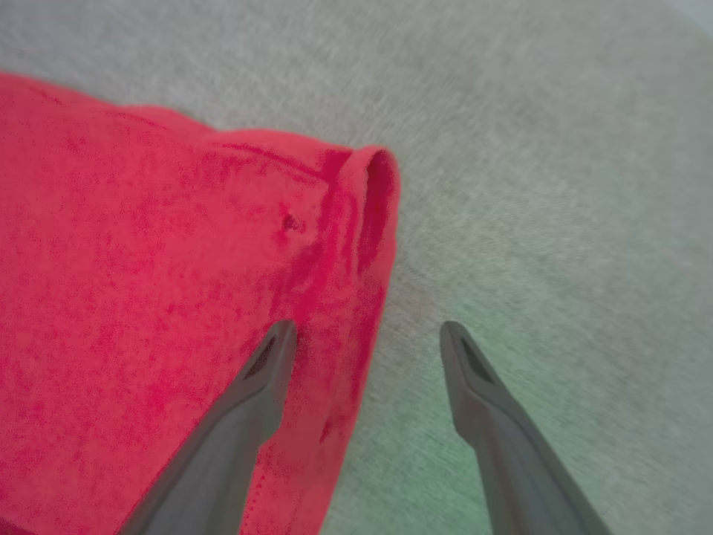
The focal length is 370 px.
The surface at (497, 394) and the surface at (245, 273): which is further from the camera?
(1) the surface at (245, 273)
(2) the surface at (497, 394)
(1) the surface at (245, 273)

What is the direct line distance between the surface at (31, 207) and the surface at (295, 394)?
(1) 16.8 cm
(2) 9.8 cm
(2) 9.8 cm

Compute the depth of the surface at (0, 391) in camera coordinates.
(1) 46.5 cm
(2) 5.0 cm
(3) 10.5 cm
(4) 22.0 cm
(3) 10.5 cm

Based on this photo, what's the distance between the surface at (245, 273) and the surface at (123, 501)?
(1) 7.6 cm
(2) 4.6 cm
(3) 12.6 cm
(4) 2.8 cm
(1) 7.6 cm

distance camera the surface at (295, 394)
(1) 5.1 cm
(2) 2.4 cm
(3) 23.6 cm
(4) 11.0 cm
(4) 11.0 cm

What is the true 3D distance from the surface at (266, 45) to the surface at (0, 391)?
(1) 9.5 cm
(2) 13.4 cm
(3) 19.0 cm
(2) 13.4 cm

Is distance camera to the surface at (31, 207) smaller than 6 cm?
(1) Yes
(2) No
(2) No

